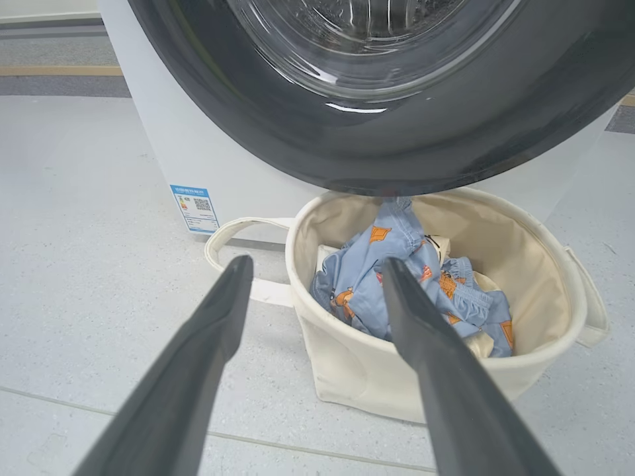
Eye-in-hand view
Q1. Distance of the washing machine door near (409, 152) from the lens?
A: 0.366 meters B: 0.234 meters
A1. A

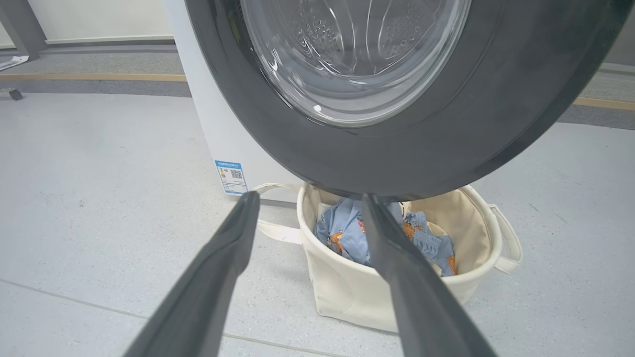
Q2. Distance of the small blue label near (231, 176) from the lens?
A: 0.296 meters B: 0.647 meters C: 0.135 meters
A2. B

